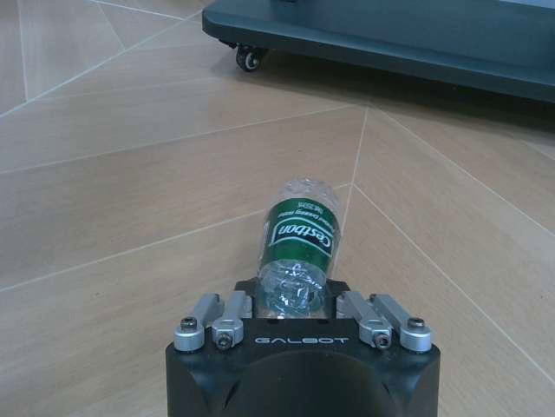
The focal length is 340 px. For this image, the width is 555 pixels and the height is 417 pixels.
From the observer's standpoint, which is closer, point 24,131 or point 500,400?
point 500,400

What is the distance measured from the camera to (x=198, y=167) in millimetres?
354

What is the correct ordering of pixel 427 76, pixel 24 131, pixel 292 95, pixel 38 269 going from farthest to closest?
pixel 292 95 > pixel 427 76 > pixel 24 131 > pixel 38 269

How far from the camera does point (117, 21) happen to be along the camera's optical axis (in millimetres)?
646

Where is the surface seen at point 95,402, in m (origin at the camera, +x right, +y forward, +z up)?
(-0.101, 0.193, -0.109)

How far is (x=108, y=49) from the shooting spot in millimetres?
548

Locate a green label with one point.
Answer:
[297,244]

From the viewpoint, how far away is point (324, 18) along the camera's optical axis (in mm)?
483

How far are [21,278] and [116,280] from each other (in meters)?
0.066

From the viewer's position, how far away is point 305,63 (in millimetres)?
577

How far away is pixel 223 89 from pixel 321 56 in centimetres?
14.4

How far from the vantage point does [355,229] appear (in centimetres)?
30.9

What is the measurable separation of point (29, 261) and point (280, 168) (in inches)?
9.30

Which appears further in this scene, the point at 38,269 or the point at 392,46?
the point at 392,46

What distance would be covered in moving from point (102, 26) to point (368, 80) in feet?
1.610

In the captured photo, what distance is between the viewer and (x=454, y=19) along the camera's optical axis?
551mm

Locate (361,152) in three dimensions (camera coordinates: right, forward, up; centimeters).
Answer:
(10.5, 40.2, 7.0)

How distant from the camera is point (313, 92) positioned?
0.504 meters
